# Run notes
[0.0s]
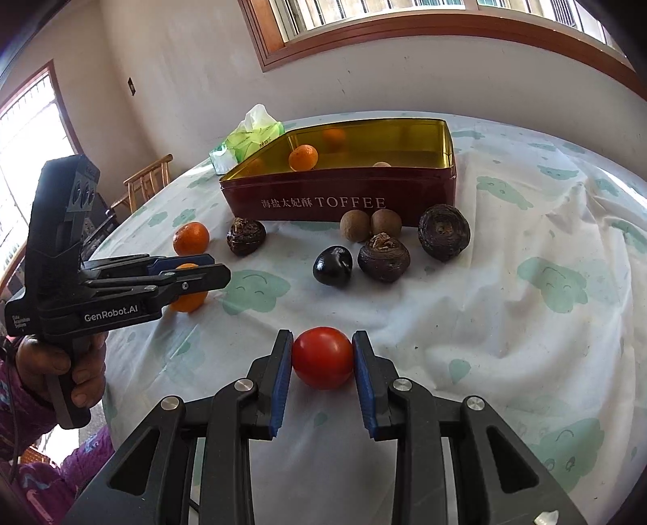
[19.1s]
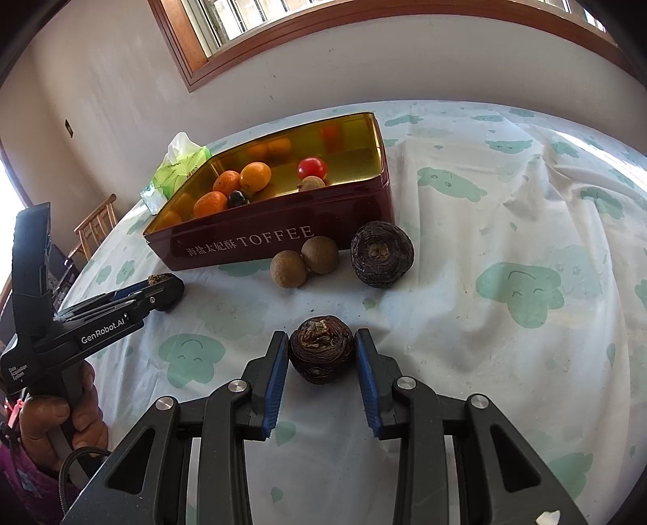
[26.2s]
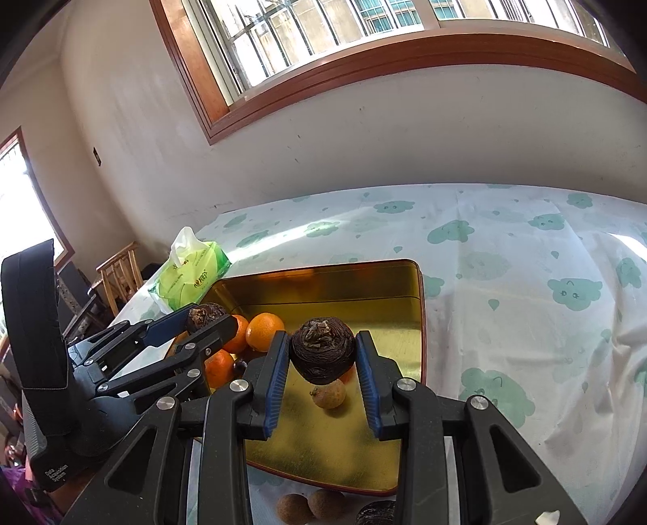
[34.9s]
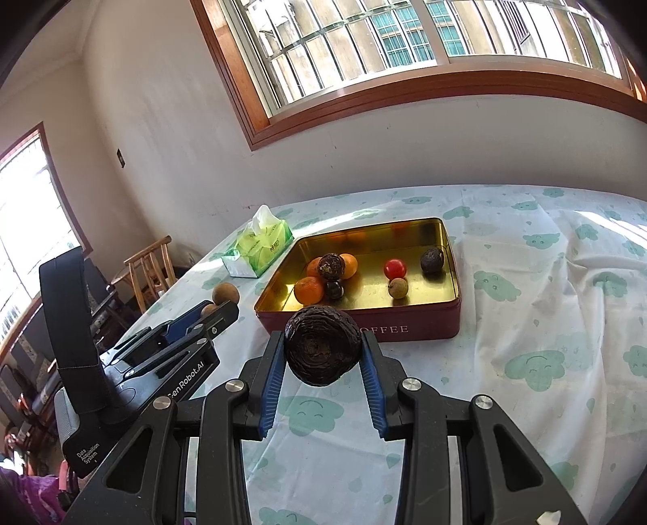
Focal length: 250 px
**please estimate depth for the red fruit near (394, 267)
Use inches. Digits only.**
12.3

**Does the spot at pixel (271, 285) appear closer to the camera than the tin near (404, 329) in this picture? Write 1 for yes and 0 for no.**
0

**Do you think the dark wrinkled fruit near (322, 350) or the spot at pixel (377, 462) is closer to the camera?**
dark wrinkled fruit near (322, 350)

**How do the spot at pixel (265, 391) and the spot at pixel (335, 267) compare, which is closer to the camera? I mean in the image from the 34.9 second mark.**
spot at pixel (265, 391)

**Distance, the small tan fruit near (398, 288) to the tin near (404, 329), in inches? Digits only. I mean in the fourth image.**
2.6

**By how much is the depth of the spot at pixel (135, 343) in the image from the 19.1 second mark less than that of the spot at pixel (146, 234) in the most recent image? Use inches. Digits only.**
83.8

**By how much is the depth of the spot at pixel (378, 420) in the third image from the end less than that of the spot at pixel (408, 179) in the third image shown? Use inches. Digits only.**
18.2

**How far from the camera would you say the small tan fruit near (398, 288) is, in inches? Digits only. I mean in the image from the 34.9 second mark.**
11.3

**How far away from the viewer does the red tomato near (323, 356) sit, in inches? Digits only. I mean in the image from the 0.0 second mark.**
4.1

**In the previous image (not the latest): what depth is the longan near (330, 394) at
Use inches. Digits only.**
6.5

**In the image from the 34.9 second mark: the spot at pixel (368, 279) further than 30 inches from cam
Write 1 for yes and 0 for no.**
0

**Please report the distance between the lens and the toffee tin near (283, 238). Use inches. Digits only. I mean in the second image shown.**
7.0

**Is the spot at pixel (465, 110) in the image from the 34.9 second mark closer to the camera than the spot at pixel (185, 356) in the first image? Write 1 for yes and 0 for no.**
0

